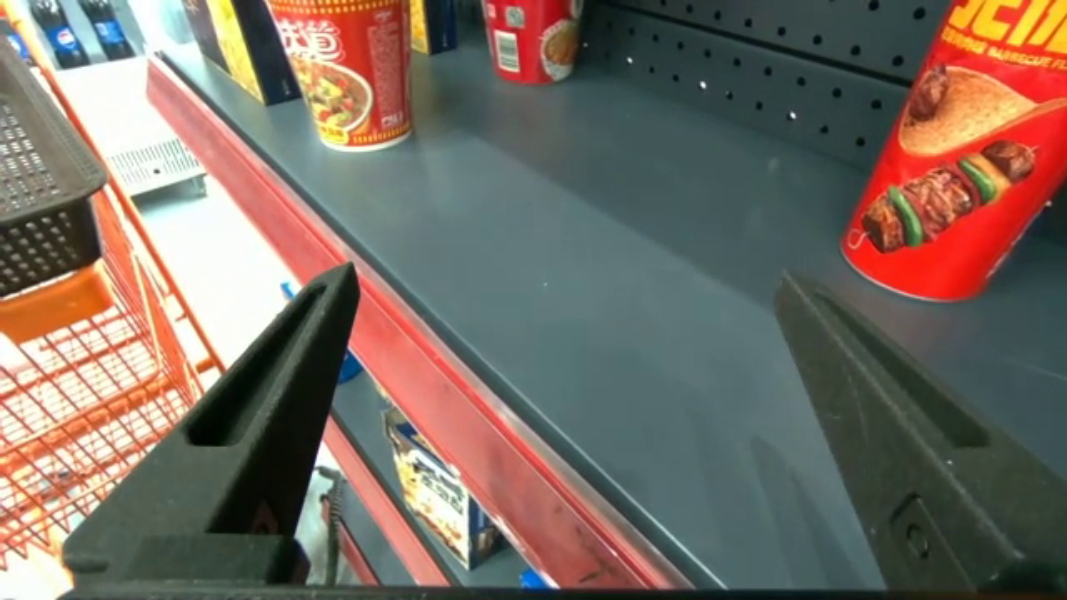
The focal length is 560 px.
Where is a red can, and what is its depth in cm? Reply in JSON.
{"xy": [345, 35], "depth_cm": 32.6}
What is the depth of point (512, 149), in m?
0.39
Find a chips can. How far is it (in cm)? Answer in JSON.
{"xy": [972, 165], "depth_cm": 23.0}
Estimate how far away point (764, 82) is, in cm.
39.3
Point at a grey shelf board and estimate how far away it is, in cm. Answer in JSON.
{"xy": [584, 222], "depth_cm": 32.4}
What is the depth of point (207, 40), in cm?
48.5
